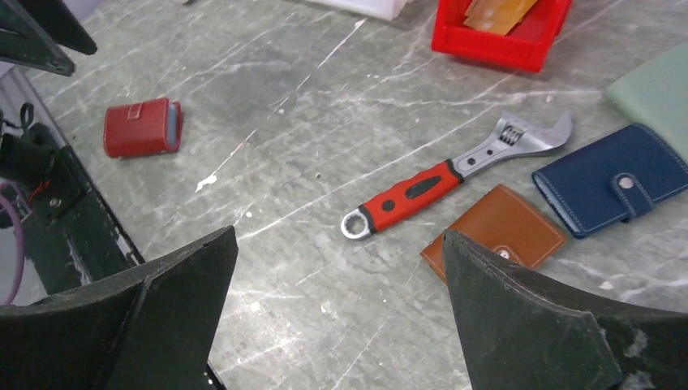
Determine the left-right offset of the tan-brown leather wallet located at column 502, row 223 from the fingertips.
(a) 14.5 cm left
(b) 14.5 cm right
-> (b) 14.5 cm right
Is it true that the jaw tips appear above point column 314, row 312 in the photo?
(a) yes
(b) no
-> (a) yes
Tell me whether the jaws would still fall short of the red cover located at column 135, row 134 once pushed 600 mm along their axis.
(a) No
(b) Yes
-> (a) No
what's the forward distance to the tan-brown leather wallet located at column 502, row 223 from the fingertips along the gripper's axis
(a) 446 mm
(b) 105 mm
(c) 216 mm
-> (b) 105 mm
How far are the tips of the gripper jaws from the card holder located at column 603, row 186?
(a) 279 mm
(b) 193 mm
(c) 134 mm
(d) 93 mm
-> (a) 279 mm
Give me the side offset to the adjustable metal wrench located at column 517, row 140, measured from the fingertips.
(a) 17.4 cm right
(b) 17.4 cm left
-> (a) 17.4 cm right
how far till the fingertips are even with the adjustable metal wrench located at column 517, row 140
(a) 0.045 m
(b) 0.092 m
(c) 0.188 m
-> (c) 0.188 m
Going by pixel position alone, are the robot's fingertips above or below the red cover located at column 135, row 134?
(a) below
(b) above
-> (a) below
